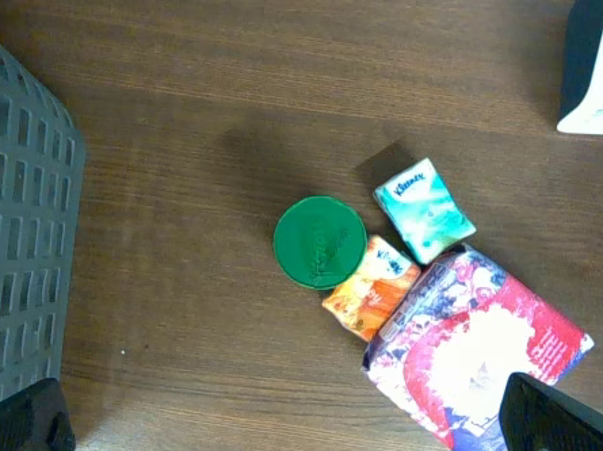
How long would the teal packet near (x=413, y=197) be if I held it up to a ruler? -> 7.1 cm.
The green lid near (x=320, y=236) width? -> 6.3 cm.
What does the teal packet near (x=413, y=197) measure across? -> 5.0 cm.
